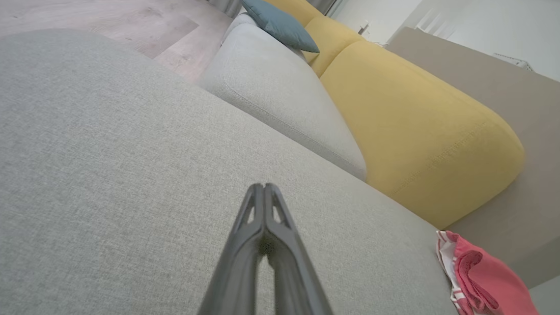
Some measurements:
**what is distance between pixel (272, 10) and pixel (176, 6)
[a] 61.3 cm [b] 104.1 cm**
b

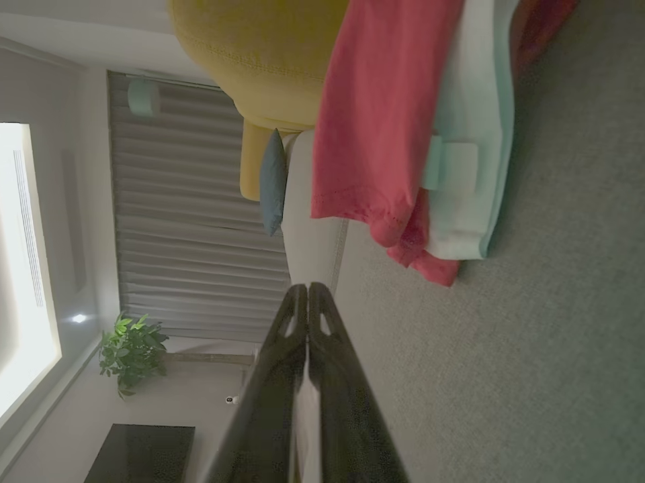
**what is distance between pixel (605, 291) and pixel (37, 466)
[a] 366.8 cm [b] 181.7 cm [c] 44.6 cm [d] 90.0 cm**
a

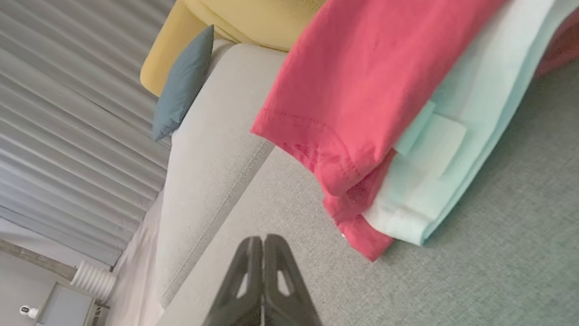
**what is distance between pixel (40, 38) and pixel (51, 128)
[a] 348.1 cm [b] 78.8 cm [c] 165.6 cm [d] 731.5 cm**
b

